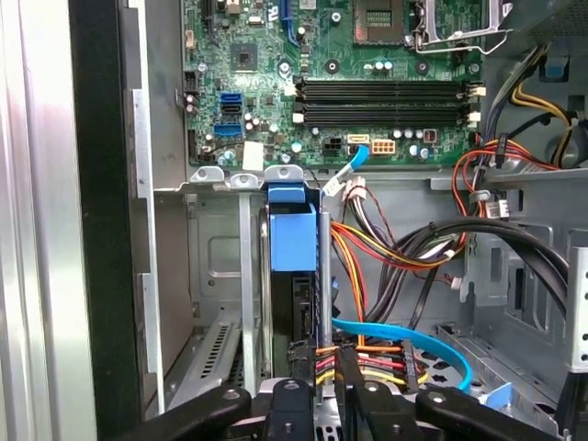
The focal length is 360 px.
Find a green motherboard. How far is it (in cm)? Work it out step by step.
Position in the image: (307, 80)
Edges: (185, 84), (469, 84)
Span in pixels = 469 − 185 = 284 px
Physical span ≈ 22.6 cm
Distance from the camera = focal length × physical span / span in pixels = 360 × 22.6 / 284 = 28.6 cm
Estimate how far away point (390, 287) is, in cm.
26.3
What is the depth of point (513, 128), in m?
0.315
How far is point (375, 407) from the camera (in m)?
0.098
